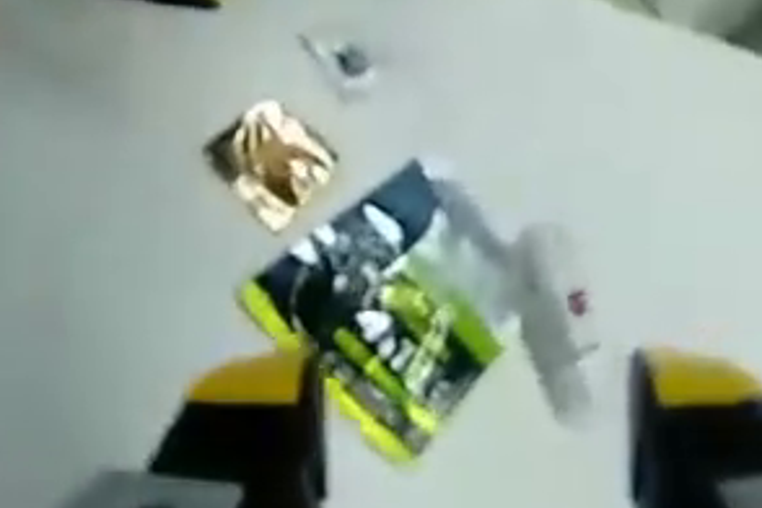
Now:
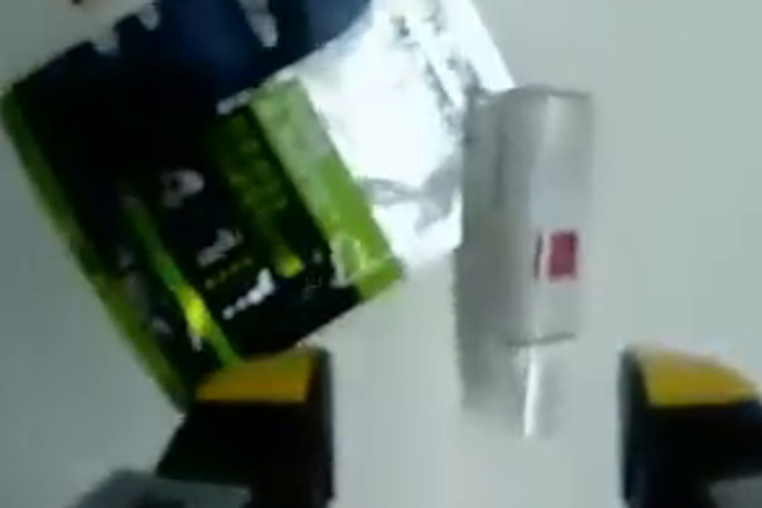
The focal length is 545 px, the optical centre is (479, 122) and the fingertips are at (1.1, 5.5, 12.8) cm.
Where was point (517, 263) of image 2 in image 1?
[554, 315]
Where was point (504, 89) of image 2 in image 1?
[515, 237]
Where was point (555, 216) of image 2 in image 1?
[568, 285]
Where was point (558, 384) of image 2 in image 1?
[597, 383]
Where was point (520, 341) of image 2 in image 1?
[575, 354]
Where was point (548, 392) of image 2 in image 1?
[596, 389]
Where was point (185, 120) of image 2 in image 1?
[366, 285]
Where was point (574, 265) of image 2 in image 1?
[587, 306]
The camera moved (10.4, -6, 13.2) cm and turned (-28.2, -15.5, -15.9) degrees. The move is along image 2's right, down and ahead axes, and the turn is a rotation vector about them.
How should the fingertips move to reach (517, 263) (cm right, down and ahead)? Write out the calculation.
Match in image 1: (554, 315)
Lens distortion: too large to triangulate
Estimated depth ≈ 16.2 cm
Right of the camera = (x - centre x) × depth / focal length = (517 - 479) × 16.2 / 545 = 1.1 cm
Down from the camera = (y - centre y) × depth / focal length = (263 - 122) × 16.2 / 545 = 4.2 cm
Offset = (right, down, depth) - fingertips = (1.1, 4.2, 16.2) - (1.1, 5.5, 12.8) = (0.0, -1.3, 3.4) cm
Is that point where the fingertips would close? no
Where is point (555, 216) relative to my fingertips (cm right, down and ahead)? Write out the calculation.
Match in image 1: (568, 285)
Lens distortion: too large to triangulate
Estimated depth ≈ 16.4 cm
Right of the camera = (x - centre x) × depth / focal length = (555 - 479) × 16.4 / 545 = 2.3 cm
Down from the camera = (y - centre y) × depth / focal length = (216 - 122) × 16.4 / 545 = 2.8 cm
Offset = (right, down, depth) - fingertips = (2.3, 2.8, 16.4) - (1.1, 5.5, 12.8) = (1.2, -2.7, 3.6) cm
Is that point where the fingertips would close? no
